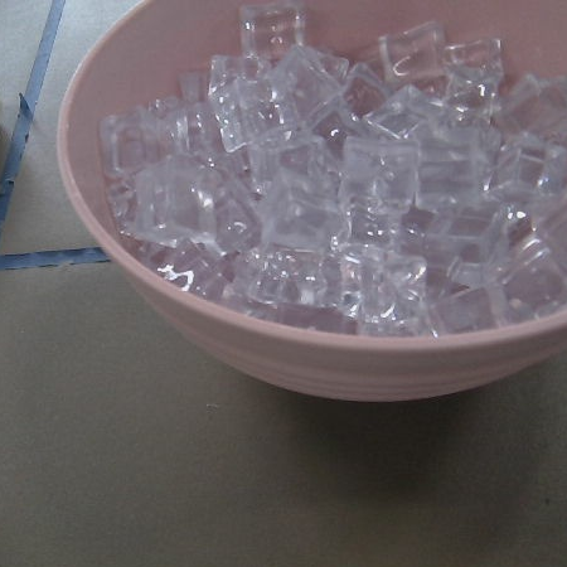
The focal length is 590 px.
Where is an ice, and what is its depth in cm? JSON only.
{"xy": [274, 25], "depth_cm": 25.1}
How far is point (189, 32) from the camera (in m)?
0.242
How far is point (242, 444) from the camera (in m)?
0.221
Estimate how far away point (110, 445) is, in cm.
22.9
